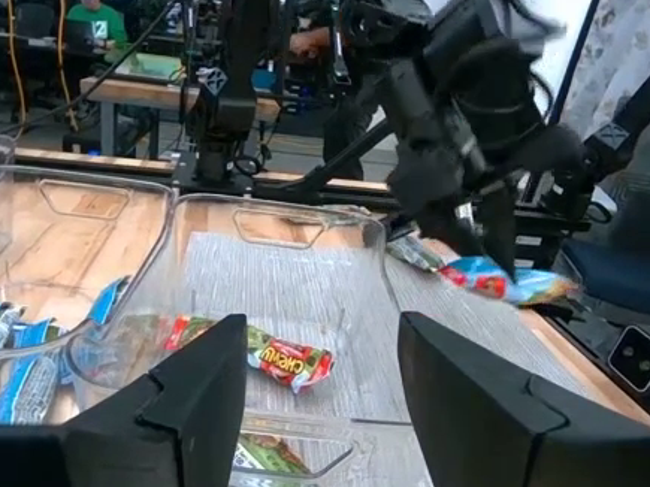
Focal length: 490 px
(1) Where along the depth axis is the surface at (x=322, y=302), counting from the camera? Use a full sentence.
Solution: The scene depth at the surface at (x=322, y=302) is 48.1 cm.
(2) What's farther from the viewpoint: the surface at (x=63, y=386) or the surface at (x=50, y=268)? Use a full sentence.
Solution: Of the surface at (x=63, y=386) and the surface at (x=50, y=268), the more distant from the viewpoint is the surface at (x=50, y=268).
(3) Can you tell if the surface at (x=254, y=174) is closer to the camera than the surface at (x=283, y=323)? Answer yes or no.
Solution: No.
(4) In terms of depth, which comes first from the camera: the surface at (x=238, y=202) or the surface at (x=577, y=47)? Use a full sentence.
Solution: Measured from the camera, the closer of the surface at (x=238, y=202) and the surface at (x=577, y=47) is the surface at (x=238, y=202).
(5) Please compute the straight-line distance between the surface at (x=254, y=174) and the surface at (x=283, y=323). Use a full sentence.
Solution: From the surface at (x=254, y=174) to the surface at (x=283, y=323) it is 36.9 cm.
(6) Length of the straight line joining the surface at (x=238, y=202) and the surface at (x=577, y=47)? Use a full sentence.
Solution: The actual distance between the surface at (x=238, y=202) and the surface at (x=577, y=47) is close to 272.9 cm.
